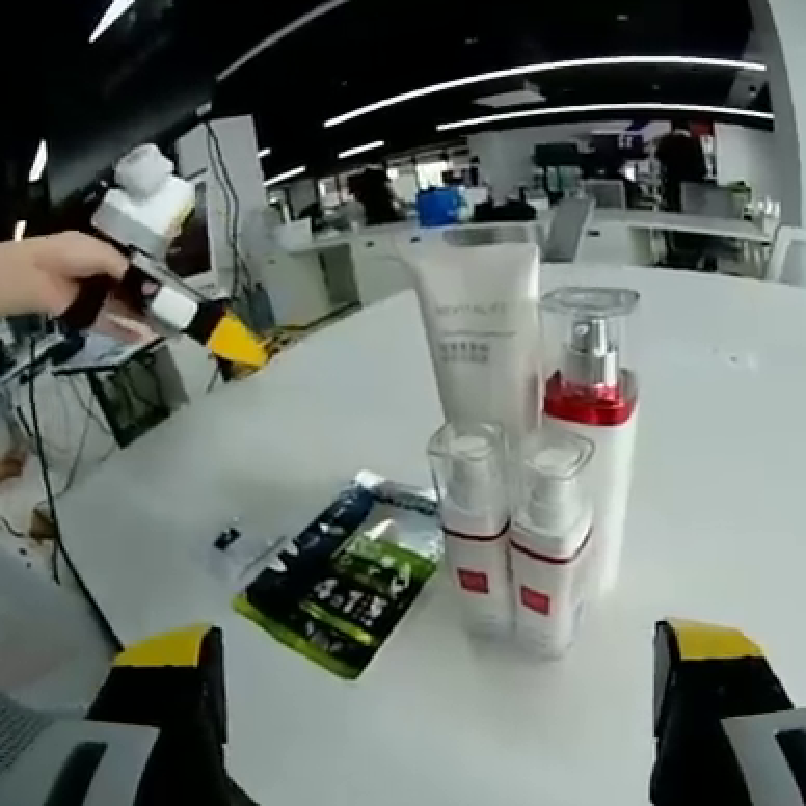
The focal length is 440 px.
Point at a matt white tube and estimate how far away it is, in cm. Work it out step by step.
Pixel: (476, 343)
Edges: (426, 339), (539, 339)
Apparent size = 539 − 426 = 113 px
Real size ≈ 5.2 cm
Depth = focal length × real size ÷ apparent size = 440 × 5.2 ÷ 113 = 20.2 cm
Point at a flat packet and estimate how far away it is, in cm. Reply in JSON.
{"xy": [345, 576], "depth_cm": 27.4}
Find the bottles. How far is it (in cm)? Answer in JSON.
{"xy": [553, 530], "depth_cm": 15.8}
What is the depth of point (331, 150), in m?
4.559
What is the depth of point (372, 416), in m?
0.472
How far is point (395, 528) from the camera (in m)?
0.308
